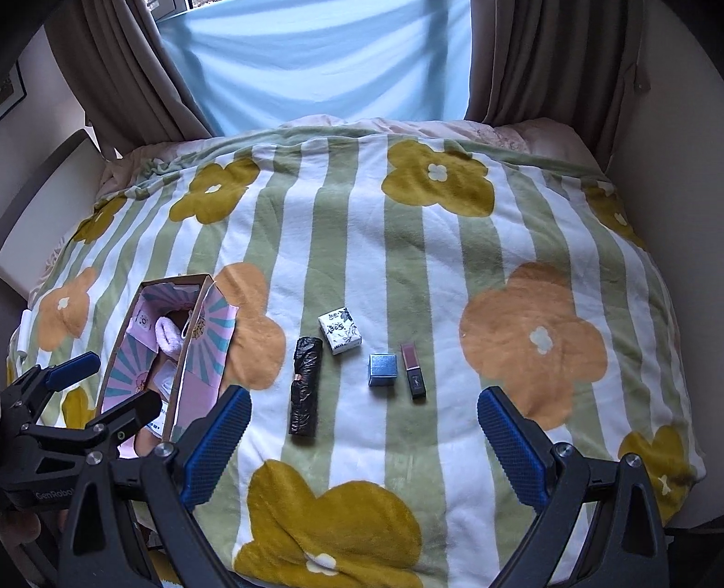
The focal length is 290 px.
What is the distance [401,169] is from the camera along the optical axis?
572mm

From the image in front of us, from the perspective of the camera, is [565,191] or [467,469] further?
[565,191]

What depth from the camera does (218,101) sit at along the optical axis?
0.80 metres

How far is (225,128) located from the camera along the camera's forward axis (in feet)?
2.99

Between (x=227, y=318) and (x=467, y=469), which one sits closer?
(x=467, y=469)

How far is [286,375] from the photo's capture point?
1.310 ft

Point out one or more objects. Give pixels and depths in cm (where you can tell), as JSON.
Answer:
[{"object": "white patterned box", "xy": [340, 330], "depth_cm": 40.7}, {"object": "lipstick", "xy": [413, 370], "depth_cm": 37.6}, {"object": "white board", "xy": [43, 226]}, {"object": "blue cube box", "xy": [383, 370], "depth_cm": 36.5}, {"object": "open cardboard box", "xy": [195, 356], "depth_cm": 33.7}, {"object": "black roll", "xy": [306, 386], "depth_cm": 37.0}]

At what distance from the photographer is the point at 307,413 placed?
35.2 centimetres

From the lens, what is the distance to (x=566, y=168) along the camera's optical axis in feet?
1.87

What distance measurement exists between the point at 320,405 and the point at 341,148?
0.58 metres

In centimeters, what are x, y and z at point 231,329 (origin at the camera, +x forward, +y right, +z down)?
(42.6, -21.5, 5.6)

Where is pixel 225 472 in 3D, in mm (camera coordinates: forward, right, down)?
(301, -192, 246)

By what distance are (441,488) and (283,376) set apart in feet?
0.89

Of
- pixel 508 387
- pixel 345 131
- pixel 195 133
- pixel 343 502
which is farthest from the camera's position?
pixel 195 133

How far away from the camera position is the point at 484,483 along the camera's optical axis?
0.861ft

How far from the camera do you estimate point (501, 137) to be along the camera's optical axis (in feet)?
2.15

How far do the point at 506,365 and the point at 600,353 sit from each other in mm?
192

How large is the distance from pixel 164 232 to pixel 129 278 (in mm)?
142
